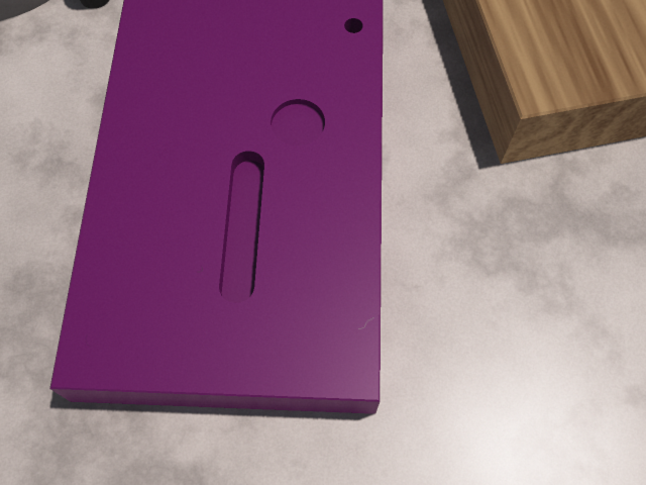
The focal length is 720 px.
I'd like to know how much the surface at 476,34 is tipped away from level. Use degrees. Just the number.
90
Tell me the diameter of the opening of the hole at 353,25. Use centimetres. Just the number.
0.7
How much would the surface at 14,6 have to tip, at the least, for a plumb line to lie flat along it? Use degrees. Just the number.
7
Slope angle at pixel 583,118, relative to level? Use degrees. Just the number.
90
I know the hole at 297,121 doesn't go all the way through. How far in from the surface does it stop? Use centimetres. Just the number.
0.3
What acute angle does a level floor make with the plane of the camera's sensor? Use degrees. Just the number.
24
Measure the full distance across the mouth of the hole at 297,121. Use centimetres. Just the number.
2.0
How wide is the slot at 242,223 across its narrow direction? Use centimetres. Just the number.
1.2
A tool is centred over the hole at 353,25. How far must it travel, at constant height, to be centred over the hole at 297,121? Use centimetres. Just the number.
4.8
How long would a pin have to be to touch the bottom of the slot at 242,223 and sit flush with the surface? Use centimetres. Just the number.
0.7
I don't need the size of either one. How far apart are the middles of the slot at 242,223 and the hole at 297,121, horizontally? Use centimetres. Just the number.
4.4
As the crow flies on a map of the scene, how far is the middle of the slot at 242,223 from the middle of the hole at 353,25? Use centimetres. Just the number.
9.2
